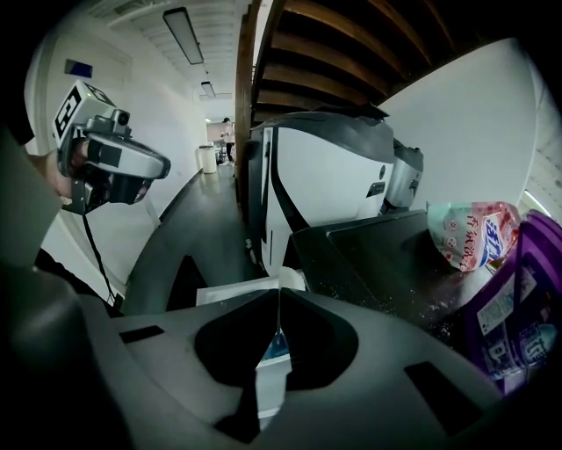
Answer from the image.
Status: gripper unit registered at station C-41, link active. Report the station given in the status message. Station C-41
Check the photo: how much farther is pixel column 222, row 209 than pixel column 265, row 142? 55.3 inches
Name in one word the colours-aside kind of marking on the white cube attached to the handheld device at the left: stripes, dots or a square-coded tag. Tag
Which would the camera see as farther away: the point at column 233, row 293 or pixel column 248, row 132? pixel column 248, row 132
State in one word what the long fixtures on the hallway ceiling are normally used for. Lighting
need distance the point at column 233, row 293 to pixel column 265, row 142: 21.1 inches
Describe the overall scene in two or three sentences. A wide-angle view looks down a white hallway with a grey floor, and a person is visible at the far end. A hand on the left holds a device with a square marker on it, and wooden stairs rise overhead. On the right, a dark surface holds a colourful bag beside a purple container, near a large white and dark grey object.
